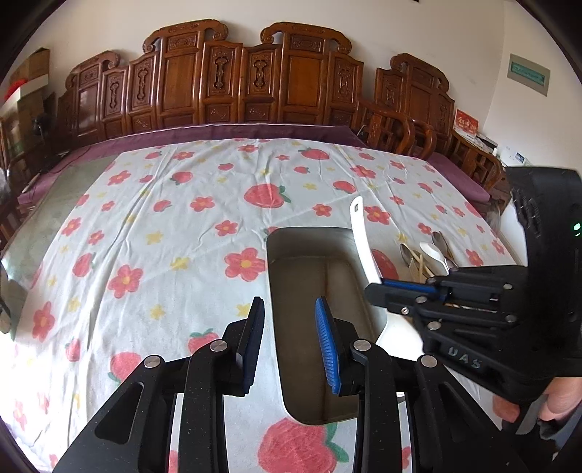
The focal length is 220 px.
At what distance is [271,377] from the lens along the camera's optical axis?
0.630ft

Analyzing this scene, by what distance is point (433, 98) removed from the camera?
1.053 metres

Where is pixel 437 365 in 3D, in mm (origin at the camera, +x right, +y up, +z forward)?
(54, -43, 61)

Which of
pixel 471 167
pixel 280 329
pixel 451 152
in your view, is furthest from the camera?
pixel 451 152

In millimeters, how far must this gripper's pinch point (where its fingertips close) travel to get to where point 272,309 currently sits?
119

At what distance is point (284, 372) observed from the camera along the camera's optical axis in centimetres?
19.7

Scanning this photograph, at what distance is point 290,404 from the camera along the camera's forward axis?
6.84 inches

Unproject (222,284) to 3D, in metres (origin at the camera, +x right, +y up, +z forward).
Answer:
(-0.082, -0.044, 0.260)

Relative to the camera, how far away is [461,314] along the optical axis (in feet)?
0.309

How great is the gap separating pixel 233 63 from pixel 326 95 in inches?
21.96

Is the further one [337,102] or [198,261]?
[337,102]

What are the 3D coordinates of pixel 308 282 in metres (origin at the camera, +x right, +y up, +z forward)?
(0.022, -0.043, 0.274)

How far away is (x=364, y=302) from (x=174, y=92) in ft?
4.423

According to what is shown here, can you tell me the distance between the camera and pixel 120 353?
0.574 feet

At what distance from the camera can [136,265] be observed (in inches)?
10.16

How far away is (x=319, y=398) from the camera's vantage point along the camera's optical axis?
0.594 ft

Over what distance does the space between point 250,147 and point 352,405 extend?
586 mm

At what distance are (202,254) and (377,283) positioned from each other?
0.741ft

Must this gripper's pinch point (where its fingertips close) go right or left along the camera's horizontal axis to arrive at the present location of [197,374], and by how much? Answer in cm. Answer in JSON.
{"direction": "left", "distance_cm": 3.1}

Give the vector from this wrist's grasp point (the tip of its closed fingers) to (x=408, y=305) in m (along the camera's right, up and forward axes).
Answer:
(0.078, -0.004, -0.001)

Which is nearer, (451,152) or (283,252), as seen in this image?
(283,252)

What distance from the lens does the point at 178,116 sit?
3.232ft

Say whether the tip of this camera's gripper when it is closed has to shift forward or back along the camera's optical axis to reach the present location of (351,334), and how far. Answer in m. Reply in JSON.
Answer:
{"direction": "back", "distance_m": 0.040}

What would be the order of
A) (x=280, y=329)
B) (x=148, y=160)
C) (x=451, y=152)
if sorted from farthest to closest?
(x=451, y=152) → (x=148, y=160) → (x=280, y=329)

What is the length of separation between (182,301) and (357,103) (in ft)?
4.369

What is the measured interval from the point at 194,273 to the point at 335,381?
0.241 metres
